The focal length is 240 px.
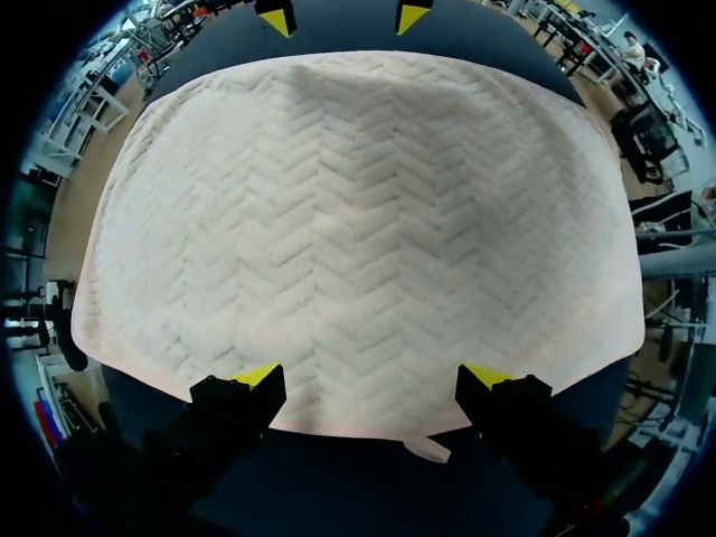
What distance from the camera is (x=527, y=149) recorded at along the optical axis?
14.7cm

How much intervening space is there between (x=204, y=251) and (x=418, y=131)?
16.9 centimetres

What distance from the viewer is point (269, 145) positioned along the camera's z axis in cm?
13.8

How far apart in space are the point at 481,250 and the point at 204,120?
0.821ft

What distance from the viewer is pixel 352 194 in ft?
0.45

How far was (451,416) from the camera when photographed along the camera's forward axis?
0.13 metres

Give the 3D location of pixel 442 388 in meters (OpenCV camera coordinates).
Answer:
(0.047, 0.069, 0.131)

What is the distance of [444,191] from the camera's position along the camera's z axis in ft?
0.46

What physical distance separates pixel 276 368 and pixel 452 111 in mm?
209

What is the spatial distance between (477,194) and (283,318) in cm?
14.6

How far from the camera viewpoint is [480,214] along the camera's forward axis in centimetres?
14.0

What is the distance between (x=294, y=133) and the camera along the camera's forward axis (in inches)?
5.47

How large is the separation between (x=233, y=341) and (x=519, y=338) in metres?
0.19

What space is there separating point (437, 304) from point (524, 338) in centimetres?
7.4

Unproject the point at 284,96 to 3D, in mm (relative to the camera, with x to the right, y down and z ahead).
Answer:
(-66, -144, 141)

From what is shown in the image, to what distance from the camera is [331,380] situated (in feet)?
0.42

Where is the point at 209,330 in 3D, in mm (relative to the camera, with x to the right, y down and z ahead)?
(-101, 34, 126)

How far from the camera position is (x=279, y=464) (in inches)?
4.74
